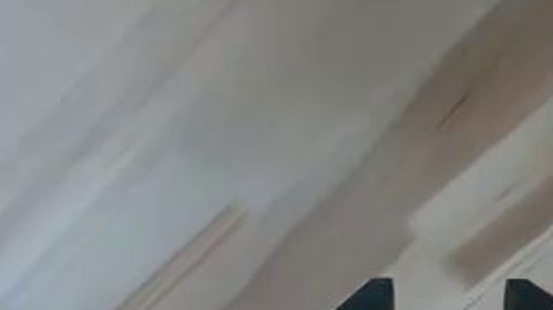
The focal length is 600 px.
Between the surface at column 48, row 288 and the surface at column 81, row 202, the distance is 0.05 metres.
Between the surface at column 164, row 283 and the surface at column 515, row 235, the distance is 0.16 metres.
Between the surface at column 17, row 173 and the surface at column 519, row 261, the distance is 0.22 metres.
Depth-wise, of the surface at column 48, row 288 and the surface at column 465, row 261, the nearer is the surface at column 465, row 261.
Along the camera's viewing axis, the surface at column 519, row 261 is 0.24 metres out.
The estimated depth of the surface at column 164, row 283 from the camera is 0.28 metres.
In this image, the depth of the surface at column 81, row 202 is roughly 0.28 metres.
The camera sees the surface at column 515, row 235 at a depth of 0.24 metres.
